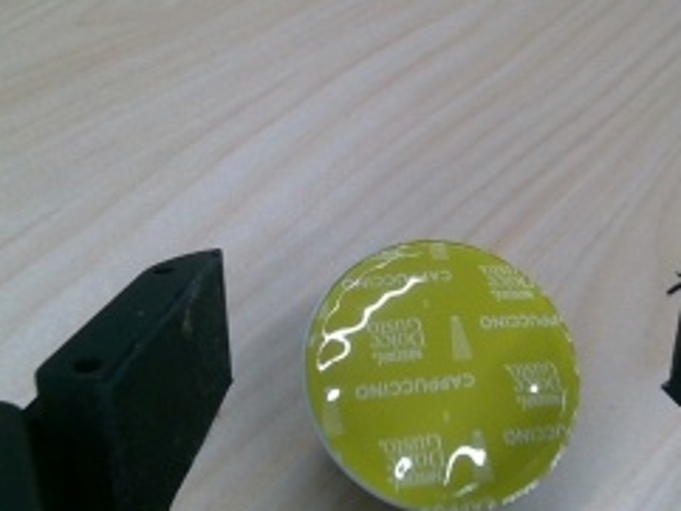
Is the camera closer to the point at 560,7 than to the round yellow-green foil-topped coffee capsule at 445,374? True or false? false
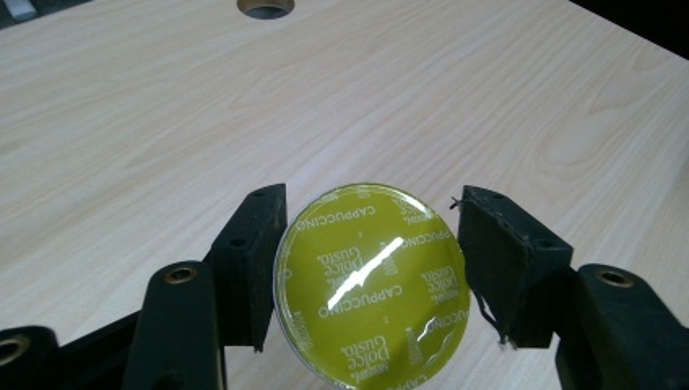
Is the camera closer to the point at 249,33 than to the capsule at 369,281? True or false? false
